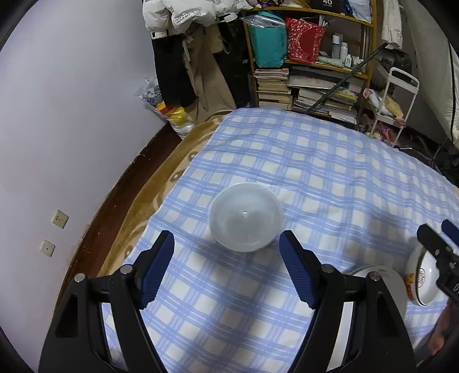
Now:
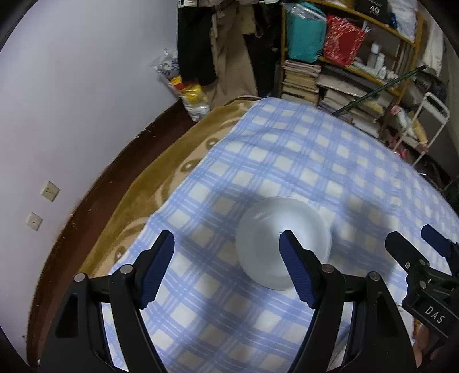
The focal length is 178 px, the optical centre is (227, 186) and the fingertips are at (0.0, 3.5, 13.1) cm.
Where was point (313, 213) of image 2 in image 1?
[273, 196]
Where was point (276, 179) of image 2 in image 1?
[242, 173]
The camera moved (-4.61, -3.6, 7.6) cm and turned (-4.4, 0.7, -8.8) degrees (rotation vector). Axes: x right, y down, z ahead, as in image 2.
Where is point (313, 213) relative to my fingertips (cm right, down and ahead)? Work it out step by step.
Match in image 1: (273, 196)
Lens distortion: too large to triangulate
Depth by eye ≈ 19.6 cm
Right of the camera ≈ 10.5 cm
Down from the camera ≈ 3.2 cm
Offset = (right, down, depth) - fingertips = (10.5, 3.2, 19.6) - (0.0, 3.5, 13.1) = (10.5, -0.3, 6.5) cm
Between the fingers? no
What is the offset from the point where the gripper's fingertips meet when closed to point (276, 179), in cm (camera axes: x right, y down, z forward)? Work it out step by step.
Match in image 1: (242, 173)
Lens distortion: small
Corrected for the turn = (242, 173) rotated by (4.4, -0.7, 8.8) degrees = (243, 162)
Disparity in x = 243 - 276 = -33 px
Pixels from centre = 243 - 227 = 16 px
Depth = (focal length · move right - pixels from centre · move ahead) / disparity = (178 · (-4.61) - 16 · 7.6) / (-33) = (-820.58 - 121.6) / (-33) = -942.18 / (-33) = 28.6 cm
Right of the camera ≈ 8.2 cm
Down from the camera ≈ -1.3 cm
Offset = (right, down, depth) - fingertips = (8.2, -1.3, 28.6) - (0.0, 3.5, 13.1) = (8.2, -4.8, 15.5) cm
Between the fingers? no
